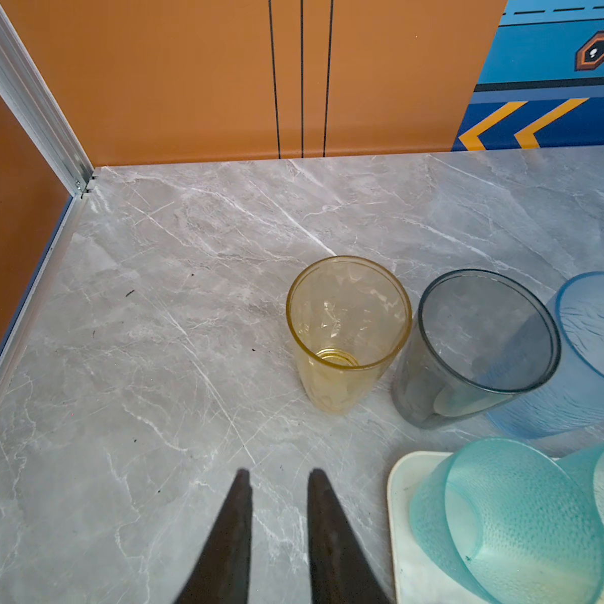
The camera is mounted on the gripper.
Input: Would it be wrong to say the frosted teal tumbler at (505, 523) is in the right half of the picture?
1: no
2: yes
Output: 1: no
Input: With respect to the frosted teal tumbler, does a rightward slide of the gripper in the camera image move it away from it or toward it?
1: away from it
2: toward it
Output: 2: toward it
